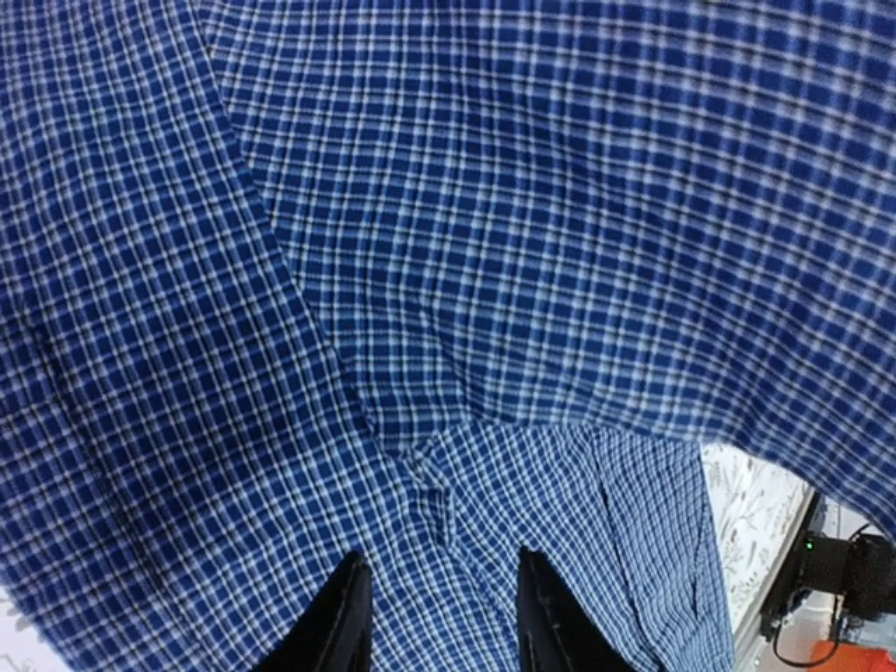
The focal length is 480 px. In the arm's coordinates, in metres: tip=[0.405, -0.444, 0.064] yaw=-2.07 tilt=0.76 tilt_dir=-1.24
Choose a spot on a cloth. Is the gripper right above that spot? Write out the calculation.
Cloth: pixel (346, 262)
Spot straight below the gripper: (359, 515)
Error right in the picture ≈ -0.009 m
Error up in the picture ≈ 0.071 m
Picture right, in the arm's axes = (cos(yaw), sin(yaw)) = (cos(-2.07), sin(-2.07)) = (-0.479, -0.878)
Picture up, in the arm's axes = (-sin(yaw), cos(yaw)) = (0.878, -0.479)
Move = error right × picture right + error up × picture up = -0.009 × (-0.479, -0.878) + 0.071 × (0.878, -0.479) = (0.067, -0.026) m
New position = tip + move = (0.405, -0.444) + (0.067, -0.026) = (0.472, -0.470) m
Distance to move = √(0.067² + (-0.026)²) = 0.072 m
Lined up (within 0.02 m)? 0.072 ≥ 0.02, so no
